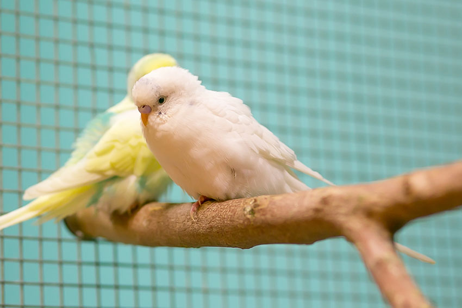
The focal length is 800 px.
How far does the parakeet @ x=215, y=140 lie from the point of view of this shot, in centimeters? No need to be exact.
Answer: In camera coordinates, the parakeet @ x=215, y=140 has a depth of 38 cm.
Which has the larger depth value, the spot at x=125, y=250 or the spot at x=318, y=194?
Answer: Between the spot at x=318, y=194 and the spot at x=125, y=250, the one that lies farther from the camera is the spot at x=125, y=250.
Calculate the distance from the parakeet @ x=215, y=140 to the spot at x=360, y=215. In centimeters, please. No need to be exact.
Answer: As the crow flies, the parakeet @ x=215, y=140 to the spot at x=360, y=215 is 11 cm.
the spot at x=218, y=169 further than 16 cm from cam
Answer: Yep.
